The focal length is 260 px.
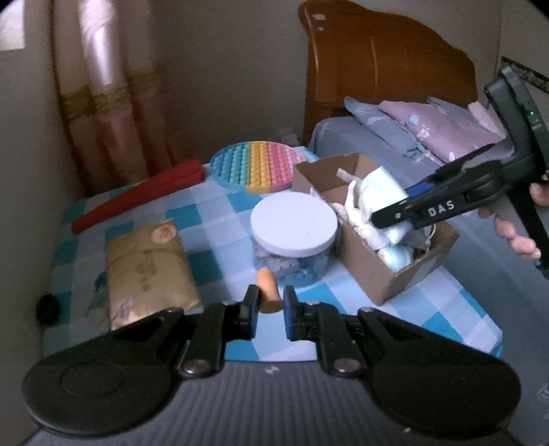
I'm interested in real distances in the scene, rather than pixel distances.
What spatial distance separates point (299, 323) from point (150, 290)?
0.17 meters

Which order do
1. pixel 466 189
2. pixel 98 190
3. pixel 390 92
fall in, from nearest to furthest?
pixel 466 189, pixel 98 190, pixel 390 92

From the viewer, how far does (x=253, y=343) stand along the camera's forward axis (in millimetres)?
239

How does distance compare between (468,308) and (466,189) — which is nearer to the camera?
(466,189)

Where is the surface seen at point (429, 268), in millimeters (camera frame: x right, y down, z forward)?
(199, 49, 278)

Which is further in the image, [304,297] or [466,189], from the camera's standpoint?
[304,297]

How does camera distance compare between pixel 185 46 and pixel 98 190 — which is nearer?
pixel 98 190

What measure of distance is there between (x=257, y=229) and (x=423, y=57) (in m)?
1.62

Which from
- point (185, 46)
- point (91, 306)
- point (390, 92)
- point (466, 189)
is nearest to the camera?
point (466, 189)

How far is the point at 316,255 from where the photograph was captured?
0.865ft

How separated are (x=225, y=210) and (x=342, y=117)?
0.94 meters

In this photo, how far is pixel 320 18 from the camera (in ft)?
2.70

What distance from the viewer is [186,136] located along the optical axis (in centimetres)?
106.2

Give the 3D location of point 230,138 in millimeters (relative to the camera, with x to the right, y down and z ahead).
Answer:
(-202, -439, 1163)

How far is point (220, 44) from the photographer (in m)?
0.85

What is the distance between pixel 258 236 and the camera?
0.857 ft

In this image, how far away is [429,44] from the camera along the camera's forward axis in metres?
1.05

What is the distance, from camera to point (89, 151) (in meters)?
0.48

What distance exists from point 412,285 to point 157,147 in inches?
25.05

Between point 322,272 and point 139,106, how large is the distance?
0.54 meters

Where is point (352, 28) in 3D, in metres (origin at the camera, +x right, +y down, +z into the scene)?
(0.376, -0.950, 0.883)

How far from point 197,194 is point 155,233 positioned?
0.17 m

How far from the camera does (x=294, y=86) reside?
1.09m
